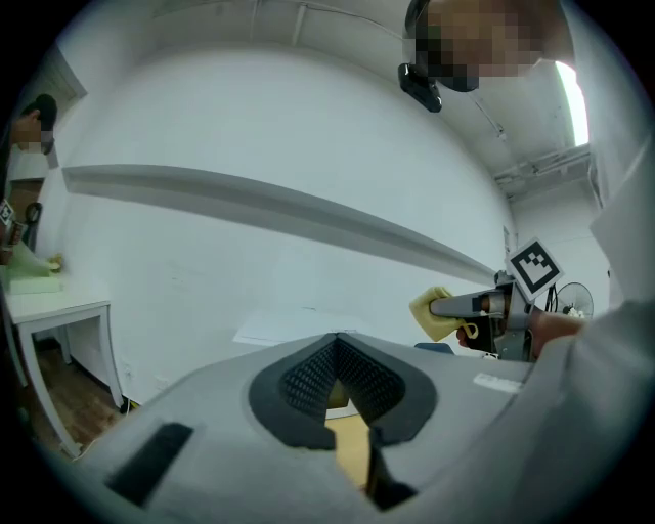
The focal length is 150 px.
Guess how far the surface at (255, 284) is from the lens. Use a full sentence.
Along the camera's viewing axis, the surface at (255, 284) is 0.693m out.
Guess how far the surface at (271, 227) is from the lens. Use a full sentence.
Along the camera's viewing axis, the surface at (271, 227) is 0.734m out.
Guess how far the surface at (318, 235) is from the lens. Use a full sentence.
Along the camera's viewing axis, the surface at (318, 235) is 0.806m out.
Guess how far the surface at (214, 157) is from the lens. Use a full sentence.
Along the camera's viewing axis, the surface at (214, 157) is 0.508m out.
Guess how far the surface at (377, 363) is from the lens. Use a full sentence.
Along the camera's viewing axis, the surface at (377, 363) is 0.069m out.
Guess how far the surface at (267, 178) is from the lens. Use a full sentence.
Along the camera's viewing axis, the surface at (267, 178) is 0.581m out.
